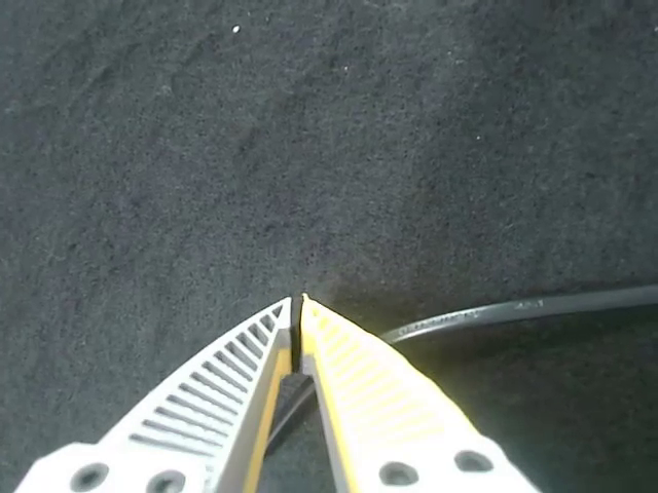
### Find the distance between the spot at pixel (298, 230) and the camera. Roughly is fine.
14 cm

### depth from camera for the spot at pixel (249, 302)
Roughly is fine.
14 cm

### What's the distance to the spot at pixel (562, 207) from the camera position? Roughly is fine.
12 cm

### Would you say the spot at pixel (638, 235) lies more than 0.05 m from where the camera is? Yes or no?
yes

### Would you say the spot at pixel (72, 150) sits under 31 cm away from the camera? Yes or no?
yes

